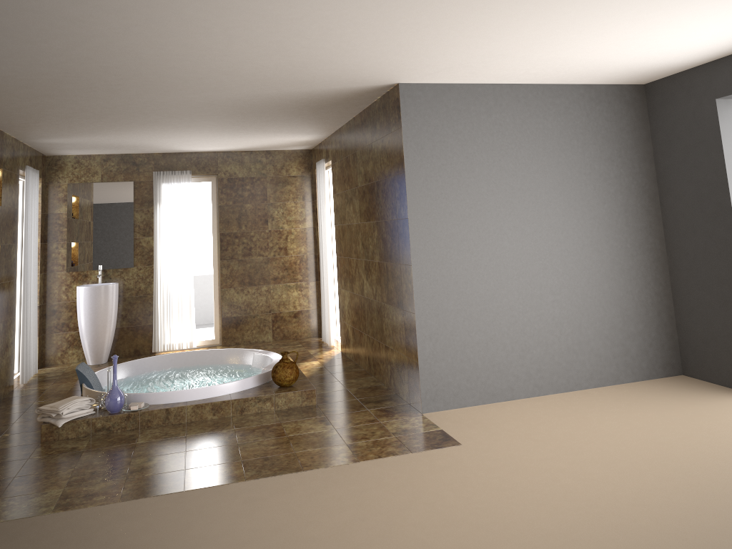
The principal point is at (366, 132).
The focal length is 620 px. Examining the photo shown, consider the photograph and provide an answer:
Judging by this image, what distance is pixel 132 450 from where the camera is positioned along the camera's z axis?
13.5 ft

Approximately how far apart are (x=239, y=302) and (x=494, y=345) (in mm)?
4173

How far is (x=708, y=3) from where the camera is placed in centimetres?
346

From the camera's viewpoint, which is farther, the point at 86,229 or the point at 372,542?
the point at 86,229

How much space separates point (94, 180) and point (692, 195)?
665 centimetres

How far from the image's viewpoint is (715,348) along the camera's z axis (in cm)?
485

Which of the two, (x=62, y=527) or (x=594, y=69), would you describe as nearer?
(x=62, y=527)

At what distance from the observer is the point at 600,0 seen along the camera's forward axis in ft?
10.9

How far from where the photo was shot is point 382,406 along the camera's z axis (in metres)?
4.79

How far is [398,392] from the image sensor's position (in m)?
5.06

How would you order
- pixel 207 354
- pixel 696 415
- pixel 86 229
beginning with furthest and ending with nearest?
pixel 86 229 > pixel 207 354 > pixel 696 415

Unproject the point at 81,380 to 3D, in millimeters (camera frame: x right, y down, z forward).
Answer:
(-2433, 2120, 5276)

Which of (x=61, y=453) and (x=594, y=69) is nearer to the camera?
(x=61, y=453)

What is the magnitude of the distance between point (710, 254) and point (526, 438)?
2.19m

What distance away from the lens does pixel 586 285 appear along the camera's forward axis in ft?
16.7

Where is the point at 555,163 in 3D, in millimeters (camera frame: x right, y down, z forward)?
(1594, 260, 5188)

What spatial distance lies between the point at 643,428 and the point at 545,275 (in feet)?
4.31

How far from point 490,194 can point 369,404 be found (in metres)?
1.92

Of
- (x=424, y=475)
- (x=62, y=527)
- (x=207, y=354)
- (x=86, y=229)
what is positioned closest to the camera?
(x=62, y=527)

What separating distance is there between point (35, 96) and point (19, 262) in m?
3.45

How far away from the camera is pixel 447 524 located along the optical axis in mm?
2853

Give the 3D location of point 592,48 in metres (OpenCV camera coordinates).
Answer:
(1.57, -0.58, 4.27)

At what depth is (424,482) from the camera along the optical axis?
10.9ft
